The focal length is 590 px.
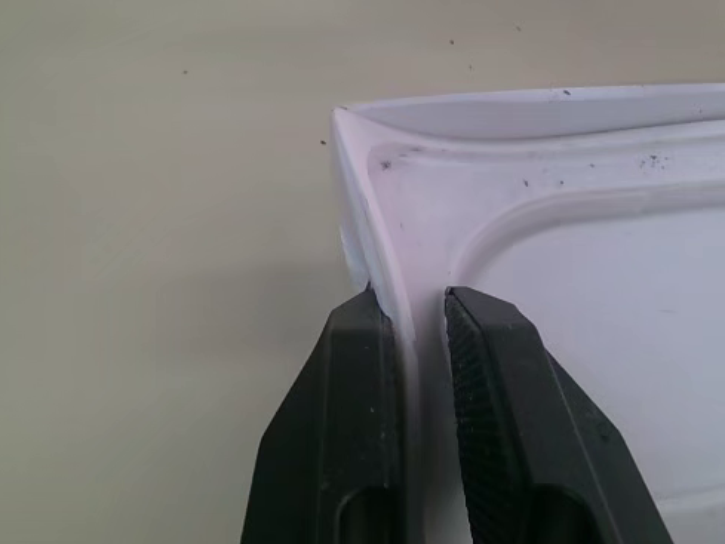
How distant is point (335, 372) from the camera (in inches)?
2.72

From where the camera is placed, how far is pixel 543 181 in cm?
11.8

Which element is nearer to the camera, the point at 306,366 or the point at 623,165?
the point at 306,366

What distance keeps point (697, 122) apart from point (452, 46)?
0.258 ft

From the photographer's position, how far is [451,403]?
87 mm

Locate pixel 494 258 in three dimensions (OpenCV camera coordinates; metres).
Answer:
(0.025, -0.003, 0.111)

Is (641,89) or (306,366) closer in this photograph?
(306,366)

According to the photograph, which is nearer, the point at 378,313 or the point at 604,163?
the point at 378,313

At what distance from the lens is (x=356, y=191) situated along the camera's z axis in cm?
10.2

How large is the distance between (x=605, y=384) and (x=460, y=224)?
38 millimetres

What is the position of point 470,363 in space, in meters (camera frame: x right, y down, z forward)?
(0.014, 0.012, 0.074)

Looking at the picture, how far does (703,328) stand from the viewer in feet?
0.353

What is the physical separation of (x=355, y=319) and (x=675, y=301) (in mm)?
68

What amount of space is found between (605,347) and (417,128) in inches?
2.17

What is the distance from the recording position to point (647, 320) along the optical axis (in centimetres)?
10.8

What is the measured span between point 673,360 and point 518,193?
0.042 m

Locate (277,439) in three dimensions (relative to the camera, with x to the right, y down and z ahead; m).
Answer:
(-0.009, 0.019, 0.065)

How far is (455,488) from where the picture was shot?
0.082 metres

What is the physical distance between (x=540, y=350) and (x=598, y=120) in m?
0.073

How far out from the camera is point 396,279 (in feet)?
0.288

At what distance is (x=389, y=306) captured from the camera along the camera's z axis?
0.084 meters
